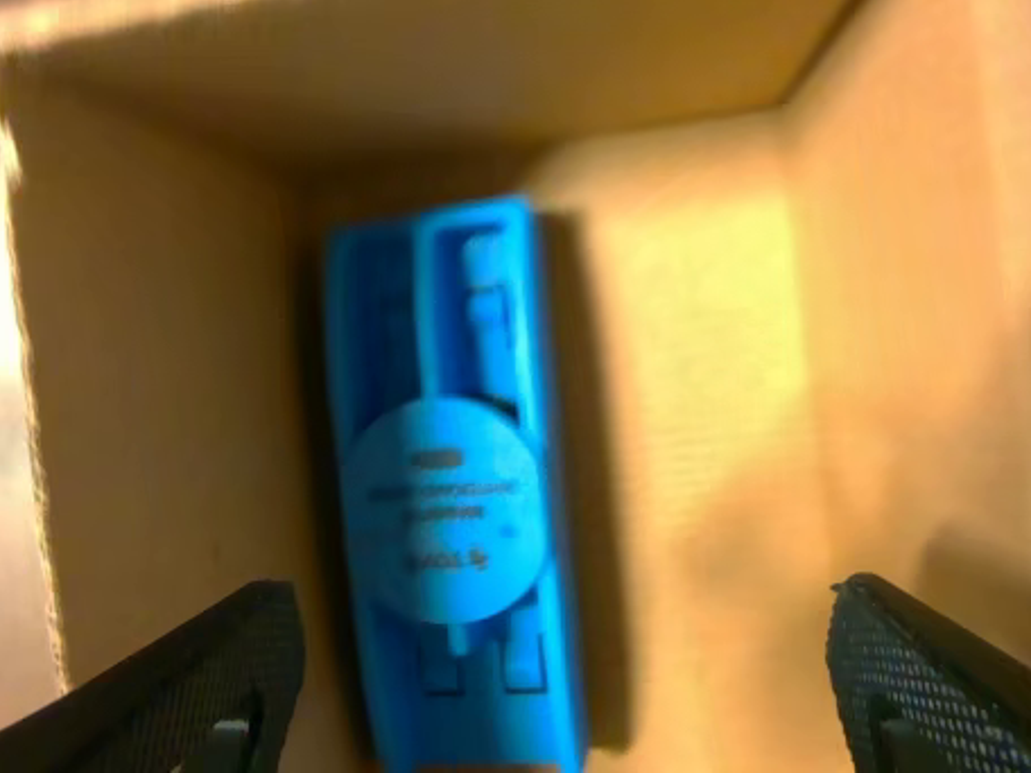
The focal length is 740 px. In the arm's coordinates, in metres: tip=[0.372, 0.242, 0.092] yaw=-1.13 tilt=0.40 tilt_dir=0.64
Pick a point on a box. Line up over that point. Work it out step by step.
Box: pixel (839, 211)
Where the gripper would land: (592, 478)
Offset right in the picture ≈ 0.054 m
Offset up in the picture ≈ 0.065 m
Picture right, in the arm's axes = (cos(yaw), sin(yaw)) = (cos(-1.13), sin(-1.13)) = (0.427, -0.904)
Picture up, in the arm's axes = (-sin(yaw), cos(yaw)) = (0.904, 0.427)
Move = offset right × picture right + offset up × picture up = 0.054 × (0.427, -0.904) + 0.065 × (0.904, 0.427) = (0.082, -0.021) m
Target = tip + move = (0.372, 0.242) + (0.082, -0.021) = (0.454, 0.221) m
Length of the move = √(0.082² + (-0.021)²) = 0.085 m
Lined up already (within 0.02 m)? 0.085 ≥ 0.02, so no
